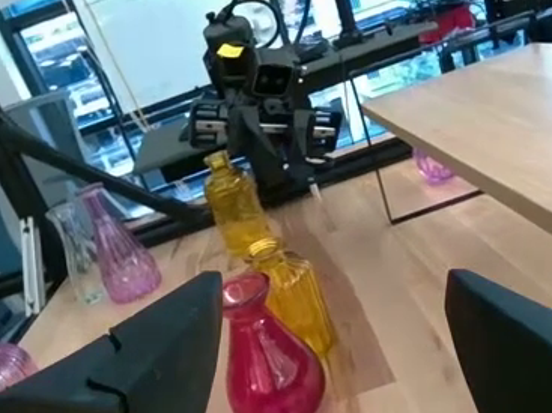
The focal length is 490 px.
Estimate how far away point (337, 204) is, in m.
0.680
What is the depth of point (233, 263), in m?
0.613
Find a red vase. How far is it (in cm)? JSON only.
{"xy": [274, 376], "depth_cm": 31.4}
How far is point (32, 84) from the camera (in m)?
3.115
